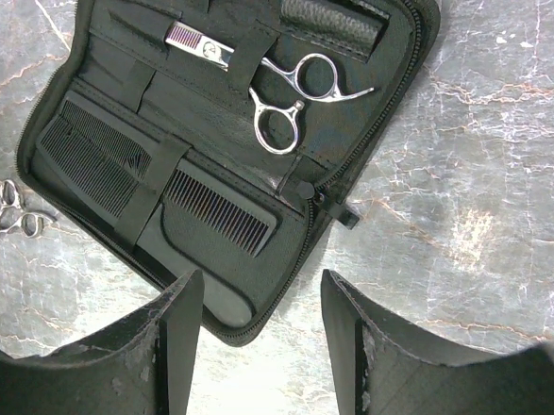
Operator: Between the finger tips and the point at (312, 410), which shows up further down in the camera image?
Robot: The point at (312, 410)
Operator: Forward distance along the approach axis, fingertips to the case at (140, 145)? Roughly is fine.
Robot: 12 cm
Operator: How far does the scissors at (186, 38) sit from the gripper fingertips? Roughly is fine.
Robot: 16 cm
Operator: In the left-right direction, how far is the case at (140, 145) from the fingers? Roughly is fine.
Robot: Left: 8 cm
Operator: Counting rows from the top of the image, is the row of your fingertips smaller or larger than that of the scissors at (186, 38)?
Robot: Larger
